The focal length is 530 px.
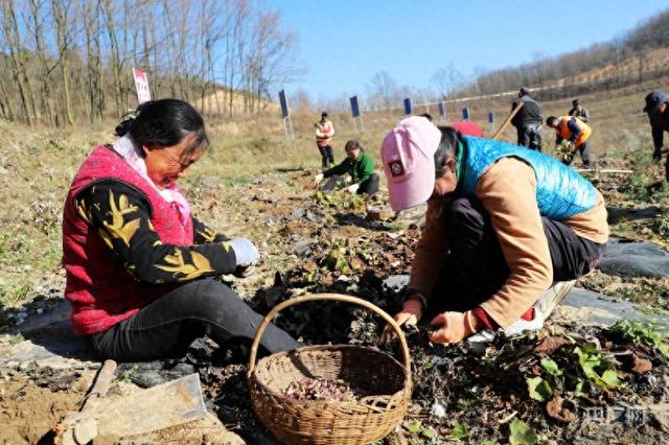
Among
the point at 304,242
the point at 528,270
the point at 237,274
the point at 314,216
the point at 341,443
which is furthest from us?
the point at 314,216

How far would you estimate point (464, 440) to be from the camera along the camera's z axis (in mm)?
2006

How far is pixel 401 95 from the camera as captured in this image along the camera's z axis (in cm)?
6103

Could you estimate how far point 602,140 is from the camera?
22.5 meters

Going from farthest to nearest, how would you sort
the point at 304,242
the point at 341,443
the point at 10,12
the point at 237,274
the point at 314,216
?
the point at 10,12 > the point at 314,216 > the point at 304,242 > the point at 237,274 > the point at 341,443

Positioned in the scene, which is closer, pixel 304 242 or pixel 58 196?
pixel 304 242

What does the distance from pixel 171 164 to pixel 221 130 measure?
2353 cm

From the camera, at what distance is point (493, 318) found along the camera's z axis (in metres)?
2.05

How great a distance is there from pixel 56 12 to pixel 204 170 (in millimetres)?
12147

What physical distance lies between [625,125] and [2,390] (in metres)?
27.6

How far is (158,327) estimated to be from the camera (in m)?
2.23

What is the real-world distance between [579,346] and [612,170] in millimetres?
8223

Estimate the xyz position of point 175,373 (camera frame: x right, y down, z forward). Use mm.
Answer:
(-698, 662, 2326)

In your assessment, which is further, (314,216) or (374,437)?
(314,216)

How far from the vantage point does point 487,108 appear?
1957 inches

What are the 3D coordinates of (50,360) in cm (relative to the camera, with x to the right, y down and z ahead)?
(-132, 64, 247)

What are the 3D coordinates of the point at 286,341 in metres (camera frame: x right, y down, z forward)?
(-0.21, 0.52, 2.33)

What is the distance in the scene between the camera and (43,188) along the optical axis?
7.57 m

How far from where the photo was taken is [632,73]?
1805 inches

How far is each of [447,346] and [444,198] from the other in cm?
66

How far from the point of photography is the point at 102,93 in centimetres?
2362

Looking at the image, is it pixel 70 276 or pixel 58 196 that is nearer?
pixel 70 276

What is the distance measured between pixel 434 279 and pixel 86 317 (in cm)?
160
